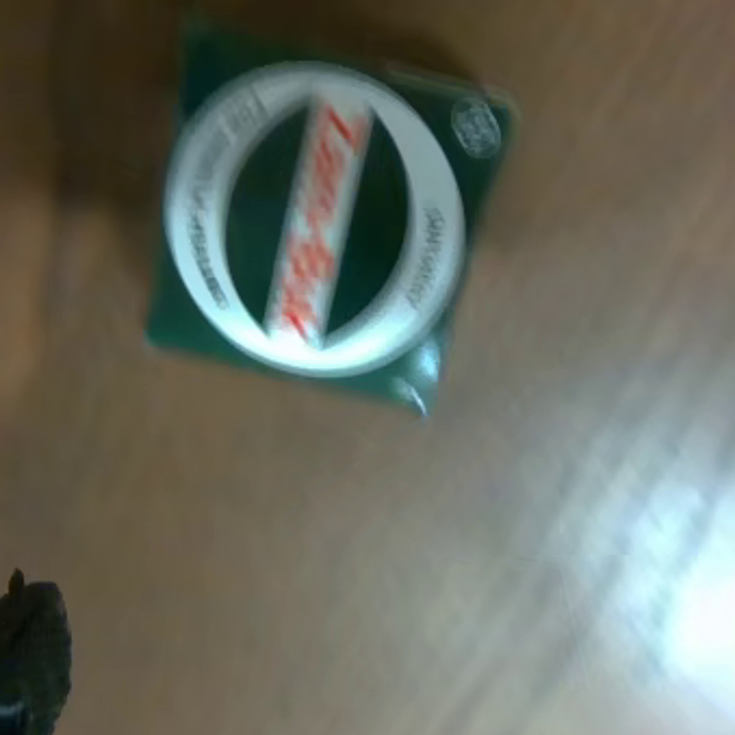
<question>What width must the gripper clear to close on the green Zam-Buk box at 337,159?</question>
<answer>Roughly 5.8 centimeters.</answer>
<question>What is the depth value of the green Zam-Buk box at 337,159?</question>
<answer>Roughly 13.0 centimeters.</answer>
